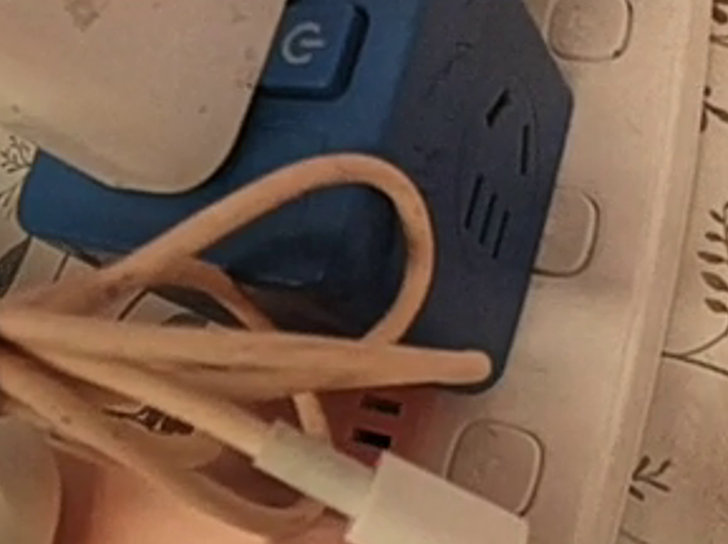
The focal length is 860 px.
What's the as-the-crow-flies distance from the spot at pixel 416,459 to the spot at pixel 238,502 (mm)? Number only.
64

Estimate the distance from the camera to the spot at pixel 688,459. (in mm) Number only.
152

Along the viewing direction, how far away is the spot at pixel 61,384 (mm)? Number only.
70

Work out how far the spot at pixel 86,535 is from the camera's viewpoint. (in mm) Number only.
90

depth from camera for the spot at pixel 522,411
(in mm) Number only.
139

What is the distance between the camera and the spot at pixel 419,238 (mm)? Number only.
97

